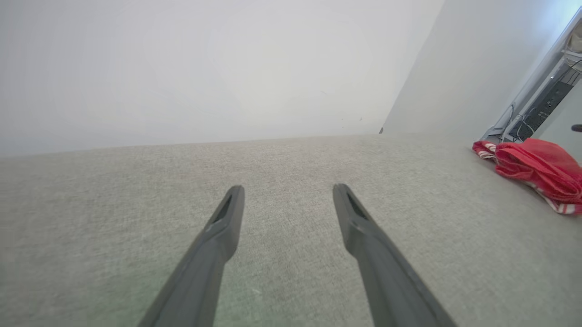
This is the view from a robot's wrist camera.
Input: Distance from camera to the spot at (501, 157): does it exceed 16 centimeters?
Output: yep
